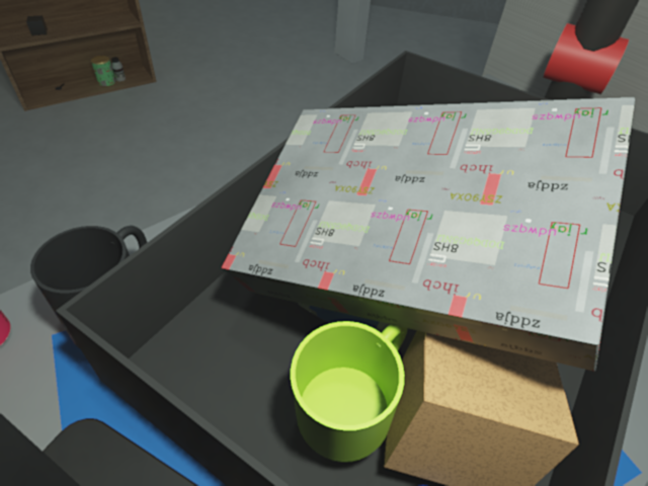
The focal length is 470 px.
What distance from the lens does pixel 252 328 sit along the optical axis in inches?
19.84

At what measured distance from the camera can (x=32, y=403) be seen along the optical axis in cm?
44.0

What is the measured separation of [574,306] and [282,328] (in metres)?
0.30

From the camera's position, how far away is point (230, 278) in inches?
21.56

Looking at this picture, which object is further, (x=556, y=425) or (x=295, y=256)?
(x=295, y=256)

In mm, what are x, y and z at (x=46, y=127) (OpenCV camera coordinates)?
(-1110, -463, 1864)

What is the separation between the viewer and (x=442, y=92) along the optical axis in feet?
2.36

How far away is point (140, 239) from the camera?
0.50 metres

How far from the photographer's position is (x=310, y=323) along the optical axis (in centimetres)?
51.2

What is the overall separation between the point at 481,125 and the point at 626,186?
388 mm

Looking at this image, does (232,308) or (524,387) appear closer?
(524,387)

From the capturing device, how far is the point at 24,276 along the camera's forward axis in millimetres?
1363

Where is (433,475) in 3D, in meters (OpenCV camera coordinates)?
(0.088, 0.186, 0.373)

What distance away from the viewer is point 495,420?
1.044ft

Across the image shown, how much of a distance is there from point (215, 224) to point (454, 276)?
26.8cm

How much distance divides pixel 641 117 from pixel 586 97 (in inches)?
5.28

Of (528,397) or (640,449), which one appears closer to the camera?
(528,397)
